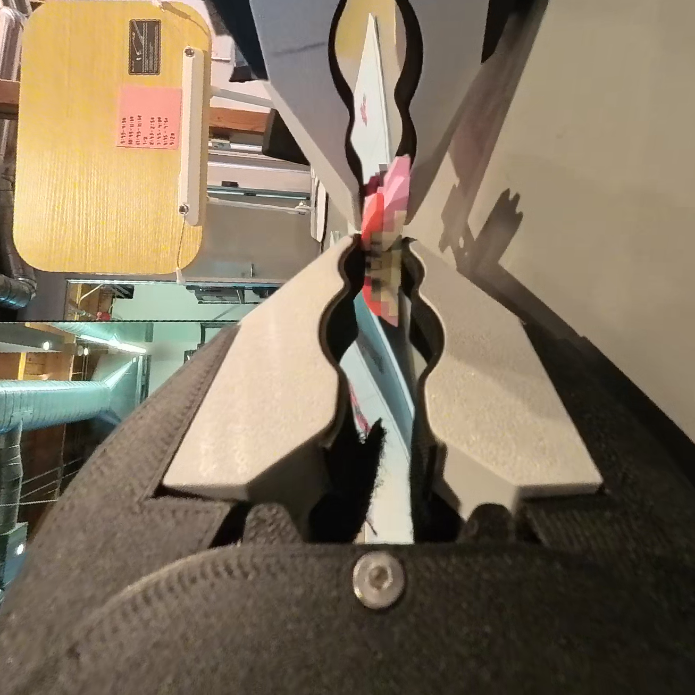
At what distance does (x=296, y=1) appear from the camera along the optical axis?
10.1 centimetres

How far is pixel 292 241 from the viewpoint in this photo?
4.520 meters

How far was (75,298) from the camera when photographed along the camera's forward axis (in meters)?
4.856

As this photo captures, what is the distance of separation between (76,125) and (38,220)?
5.03 inches

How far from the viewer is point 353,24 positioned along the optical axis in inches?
14.14

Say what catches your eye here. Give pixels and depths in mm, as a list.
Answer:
- pink note (151,118): 522 mm

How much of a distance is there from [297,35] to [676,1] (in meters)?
0.088

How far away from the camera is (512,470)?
6.7 cm

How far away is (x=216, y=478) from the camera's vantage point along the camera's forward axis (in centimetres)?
7.0

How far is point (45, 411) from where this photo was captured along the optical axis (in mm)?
4573

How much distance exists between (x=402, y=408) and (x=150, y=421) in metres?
0.149

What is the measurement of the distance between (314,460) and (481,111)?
133 mm

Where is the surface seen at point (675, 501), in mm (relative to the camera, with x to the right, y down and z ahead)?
(48, 22, 62)

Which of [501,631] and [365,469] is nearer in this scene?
[501,631]

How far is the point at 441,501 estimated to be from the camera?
0.168 meters

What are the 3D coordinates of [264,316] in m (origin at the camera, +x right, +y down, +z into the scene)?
(-0.018, -0.008, 0.100)

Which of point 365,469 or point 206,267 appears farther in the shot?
point 206,267
